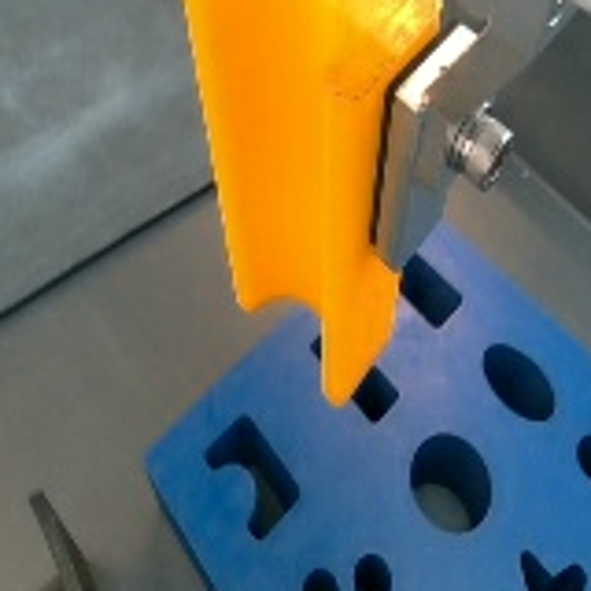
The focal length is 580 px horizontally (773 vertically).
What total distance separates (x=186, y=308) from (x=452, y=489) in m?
0.209

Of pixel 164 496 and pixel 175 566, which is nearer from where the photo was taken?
pixel 164 496

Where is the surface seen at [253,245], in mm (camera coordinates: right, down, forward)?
(-13, -11, 173)

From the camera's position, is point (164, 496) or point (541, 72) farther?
point (541, 72)

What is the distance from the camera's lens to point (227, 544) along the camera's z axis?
0.981 ft

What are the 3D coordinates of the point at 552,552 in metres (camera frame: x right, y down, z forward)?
(0.129, 0.097, 0.293)

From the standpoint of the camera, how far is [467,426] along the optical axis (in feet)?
1.072

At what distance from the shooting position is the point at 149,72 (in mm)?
463

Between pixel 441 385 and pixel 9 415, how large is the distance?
11.26 inches

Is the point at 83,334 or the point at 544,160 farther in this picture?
the point at 544,160

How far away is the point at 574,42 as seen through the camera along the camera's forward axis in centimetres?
43.3

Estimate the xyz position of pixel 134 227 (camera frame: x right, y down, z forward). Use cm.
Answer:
(-12.9, -4.1, 46.1)

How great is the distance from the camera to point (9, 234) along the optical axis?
0.426 metres

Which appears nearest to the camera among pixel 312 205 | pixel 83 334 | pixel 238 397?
pixel 312 205

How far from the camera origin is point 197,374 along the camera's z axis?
405 mm

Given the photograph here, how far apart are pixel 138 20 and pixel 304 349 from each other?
0.258 m

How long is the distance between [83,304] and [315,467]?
0.218 metres

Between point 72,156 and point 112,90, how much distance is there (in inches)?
2.02

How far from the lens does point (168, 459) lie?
0.322 meters

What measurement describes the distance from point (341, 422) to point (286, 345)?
0.169 feet

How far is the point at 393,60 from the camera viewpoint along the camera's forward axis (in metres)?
0.109

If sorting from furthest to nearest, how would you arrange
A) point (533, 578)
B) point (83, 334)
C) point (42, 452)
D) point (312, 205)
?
1. point (83, 334)
2. point (42, 452)
3. point (533, 578)
4. point (312, 205)

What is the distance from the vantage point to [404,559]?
29.4 centimetres
